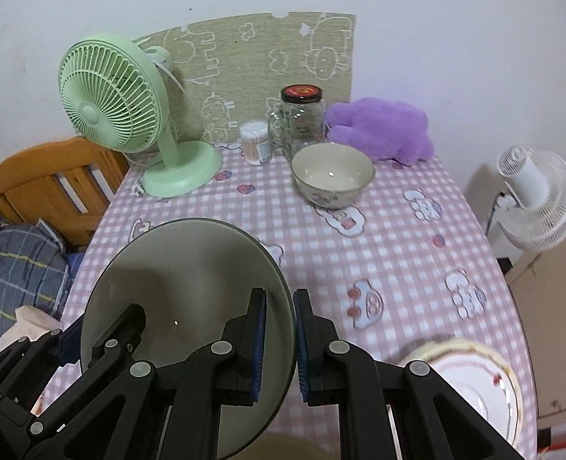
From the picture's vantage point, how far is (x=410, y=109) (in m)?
0.441

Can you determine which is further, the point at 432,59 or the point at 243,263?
the point at 432,59

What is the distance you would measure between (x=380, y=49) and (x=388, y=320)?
1.576ft

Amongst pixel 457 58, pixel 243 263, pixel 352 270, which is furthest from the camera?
pixel 457 58

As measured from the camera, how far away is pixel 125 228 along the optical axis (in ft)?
1.333

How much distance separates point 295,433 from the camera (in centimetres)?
20.9

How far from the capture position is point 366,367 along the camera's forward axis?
0.218 feet

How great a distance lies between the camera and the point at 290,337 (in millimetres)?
92

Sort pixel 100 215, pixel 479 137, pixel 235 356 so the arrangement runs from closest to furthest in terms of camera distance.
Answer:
1. pixel 235 356
2. pixel 479 137
3. pixel 100 215

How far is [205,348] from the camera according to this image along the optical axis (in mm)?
75

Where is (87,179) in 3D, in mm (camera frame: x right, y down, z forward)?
(-553, -144, 580)

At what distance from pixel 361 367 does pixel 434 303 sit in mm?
295

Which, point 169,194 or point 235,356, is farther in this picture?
point 169,194

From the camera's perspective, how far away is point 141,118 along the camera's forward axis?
11.63 inches

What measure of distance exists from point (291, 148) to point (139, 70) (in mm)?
299

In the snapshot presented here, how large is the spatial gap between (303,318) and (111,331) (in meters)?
0.105

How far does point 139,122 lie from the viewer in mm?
296

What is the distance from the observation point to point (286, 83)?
0.463 metres

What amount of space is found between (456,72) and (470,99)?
8.5cm

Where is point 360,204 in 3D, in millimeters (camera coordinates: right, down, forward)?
(127, -42, 413)

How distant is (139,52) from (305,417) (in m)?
0.461

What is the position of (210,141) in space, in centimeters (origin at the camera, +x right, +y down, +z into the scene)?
(-16.8, -20.4, 56.4)

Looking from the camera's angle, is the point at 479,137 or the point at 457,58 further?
the point at 479,137
